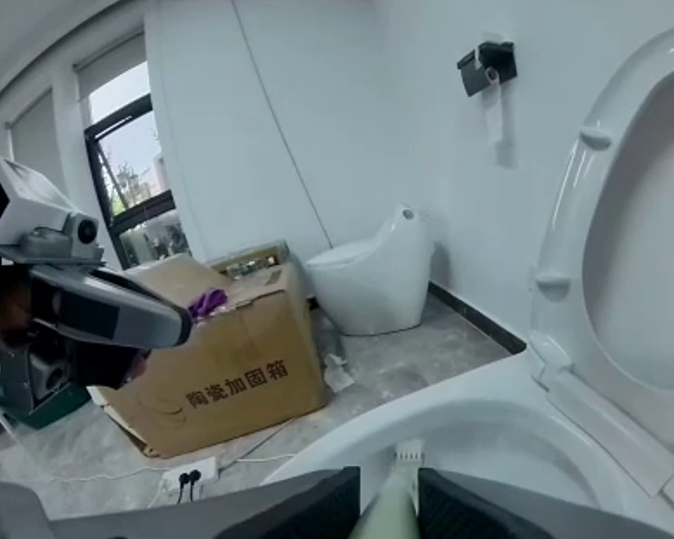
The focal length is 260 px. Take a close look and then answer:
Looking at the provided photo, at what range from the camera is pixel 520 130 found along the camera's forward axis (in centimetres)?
70.5

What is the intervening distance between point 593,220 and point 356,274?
3.508ft

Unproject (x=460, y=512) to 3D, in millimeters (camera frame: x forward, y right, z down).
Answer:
(54, 37, 76)

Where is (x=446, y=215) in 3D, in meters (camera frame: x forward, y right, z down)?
(1.349, 0.565, -0.307)

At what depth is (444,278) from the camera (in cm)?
150.4

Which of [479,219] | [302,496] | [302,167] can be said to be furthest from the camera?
[302,167]

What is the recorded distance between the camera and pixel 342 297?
4.362ft

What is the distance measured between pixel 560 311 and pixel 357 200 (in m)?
1.70

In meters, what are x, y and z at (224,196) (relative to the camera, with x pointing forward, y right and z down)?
(1.825, -0.762, -0.510)

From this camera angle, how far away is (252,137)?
1770mm

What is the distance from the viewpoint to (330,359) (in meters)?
1.19

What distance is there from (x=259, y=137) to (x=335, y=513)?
202.8 centimetres

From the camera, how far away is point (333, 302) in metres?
1.38

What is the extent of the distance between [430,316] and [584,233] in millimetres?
1261

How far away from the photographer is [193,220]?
72.23 inches

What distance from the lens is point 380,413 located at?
303 millimetres

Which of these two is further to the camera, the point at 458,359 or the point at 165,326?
the point at 458,359

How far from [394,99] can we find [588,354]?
196.7 cm

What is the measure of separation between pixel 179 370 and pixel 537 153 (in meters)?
1.29

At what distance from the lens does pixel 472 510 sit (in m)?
0.05

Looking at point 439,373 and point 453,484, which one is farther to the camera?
point 439,373

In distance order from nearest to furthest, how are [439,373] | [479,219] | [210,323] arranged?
[210,323]
[439,373]
[479,219]

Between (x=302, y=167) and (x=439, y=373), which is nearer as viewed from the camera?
(x=439, y=373)
